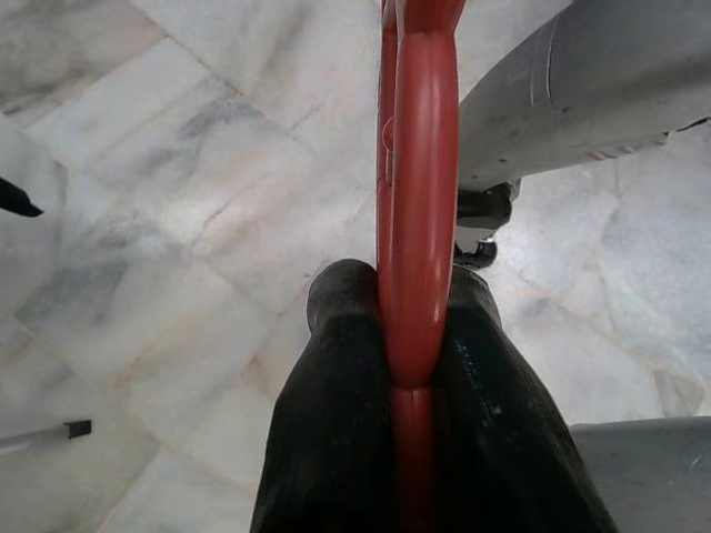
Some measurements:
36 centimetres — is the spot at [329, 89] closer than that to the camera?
No
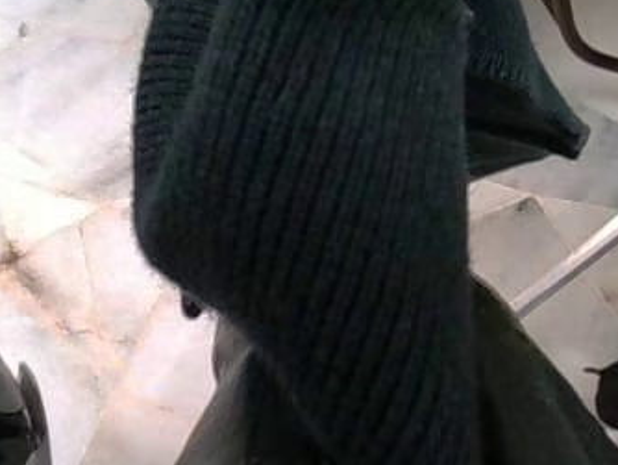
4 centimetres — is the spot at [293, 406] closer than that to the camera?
No
